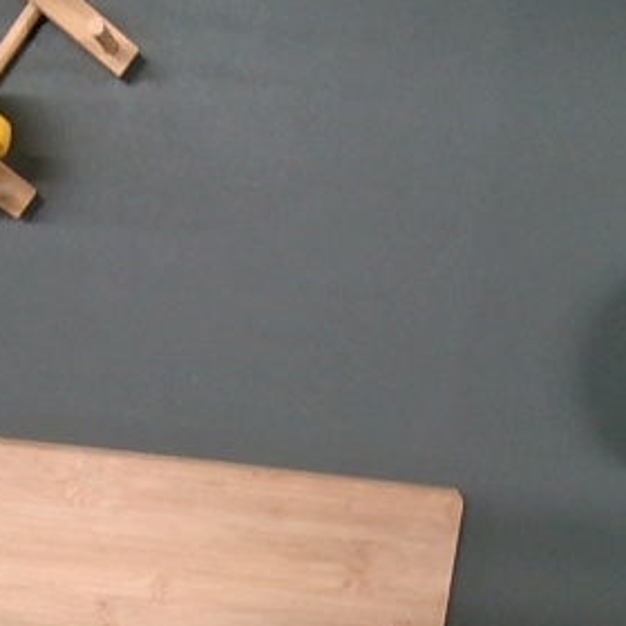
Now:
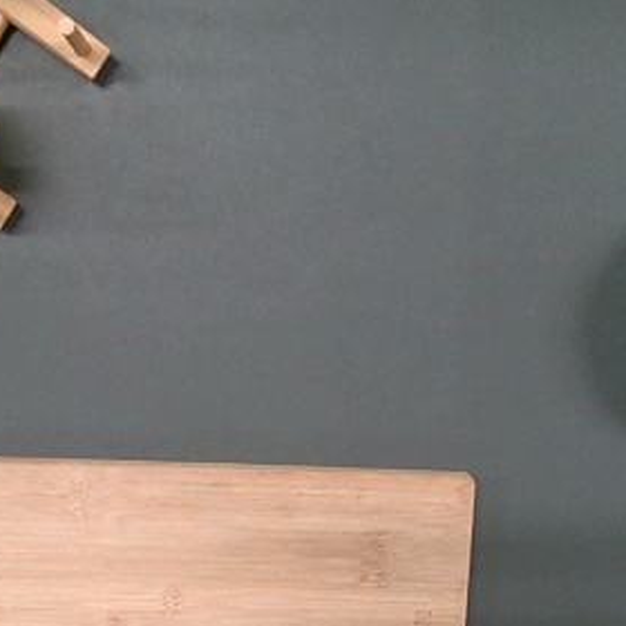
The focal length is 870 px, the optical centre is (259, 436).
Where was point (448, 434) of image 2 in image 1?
[441, 452]
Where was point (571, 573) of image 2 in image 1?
[549, 595]
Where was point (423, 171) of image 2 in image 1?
[438, 191]
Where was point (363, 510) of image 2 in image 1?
[351, 519]
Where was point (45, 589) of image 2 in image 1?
[38, 569]
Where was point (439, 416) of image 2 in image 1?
[433, 434]
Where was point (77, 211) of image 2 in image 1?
[94, 205]
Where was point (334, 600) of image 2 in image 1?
[316, 603]
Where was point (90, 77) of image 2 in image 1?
[117, 74]
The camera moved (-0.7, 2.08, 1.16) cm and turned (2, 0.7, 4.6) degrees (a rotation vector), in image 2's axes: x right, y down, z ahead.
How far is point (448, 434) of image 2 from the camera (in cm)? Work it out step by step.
Same point in image 1: (441, 452)
Lens distortion: small
With the camera's turn undone = (441, 452) rotated by (-2, -0.7, -4.6) degrees = (432, 468)
Shift in y = 468 - 434 = 34 px
Pixels from centre = 468 - 436 = 32 px
Depth = (focal length * move down - pixels from centre * move ahead) / shift = (870 * 2.08 - 32 * 1.16) / 34 = (1809.6 - 37.12) / 34 = 1772.48 / 34 = 52.1 cm
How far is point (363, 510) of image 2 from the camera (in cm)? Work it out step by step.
Same point in image 1: (351, 519)
Lens distortion: small
With the camera's turn undone = (351, 519) rotated by (-2, -0.7, -4.6) degrees = (348, 542)
Shift in y = 542 - 510 = 32 px
Pixels from centre = 542 - 436 = 106 px
Depth = (focal length * move down - pixels from centre * move ahead) / shift = (870 * 2.08 - 106 * 1.16) / 32 = (1809.6 - 122.96) / 32 = 1686.64 / 32 = 52.7 cm
